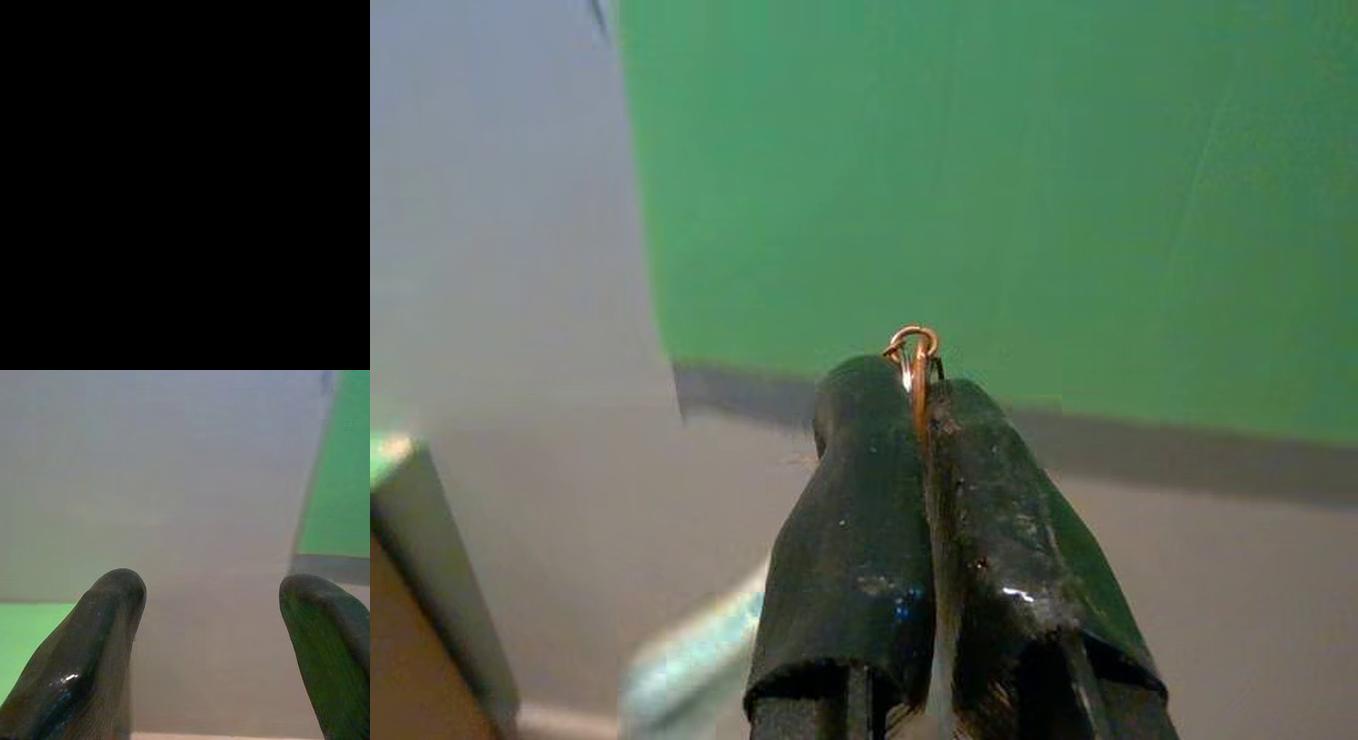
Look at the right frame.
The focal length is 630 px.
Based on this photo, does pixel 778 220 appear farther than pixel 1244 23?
Yes

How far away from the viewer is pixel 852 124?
31.1 cm

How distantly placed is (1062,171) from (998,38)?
0.069 meters

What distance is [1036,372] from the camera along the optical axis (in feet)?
1.207

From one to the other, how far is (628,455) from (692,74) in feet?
0.927

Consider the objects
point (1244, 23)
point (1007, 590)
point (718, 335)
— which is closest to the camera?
point (1007, 590)

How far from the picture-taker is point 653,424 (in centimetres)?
44.9

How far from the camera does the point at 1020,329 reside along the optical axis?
35.5 centimetres

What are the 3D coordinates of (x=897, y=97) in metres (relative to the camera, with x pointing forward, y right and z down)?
(0.301, 0.018, -0.130)

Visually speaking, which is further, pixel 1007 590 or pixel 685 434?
pixel 685 434

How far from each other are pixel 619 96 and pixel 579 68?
24 mm

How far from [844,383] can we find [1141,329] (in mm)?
300

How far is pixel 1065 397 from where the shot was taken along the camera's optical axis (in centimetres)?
37.3

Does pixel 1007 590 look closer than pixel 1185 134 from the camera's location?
Yes

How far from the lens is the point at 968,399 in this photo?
0.081m

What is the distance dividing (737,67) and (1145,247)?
0.225 meters

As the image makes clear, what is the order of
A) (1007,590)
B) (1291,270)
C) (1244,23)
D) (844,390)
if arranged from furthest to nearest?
(1291,270), (1244,23), (844,390), (1007,590)

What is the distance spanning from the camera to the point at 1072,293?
1.113ft

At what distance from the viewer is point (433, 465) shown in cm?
51.6

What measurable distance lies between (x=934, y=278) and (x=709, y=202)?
132 millimetres

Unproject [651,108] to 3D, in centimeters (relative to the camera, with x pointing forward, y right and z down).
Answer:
(32.3, -10.9, -13.4)

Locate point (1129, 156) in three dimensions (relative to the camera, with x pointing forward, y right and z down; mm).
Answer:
(299, 130, -102)

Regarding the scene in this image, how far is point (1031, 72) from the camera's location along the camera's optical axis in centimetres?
28.7
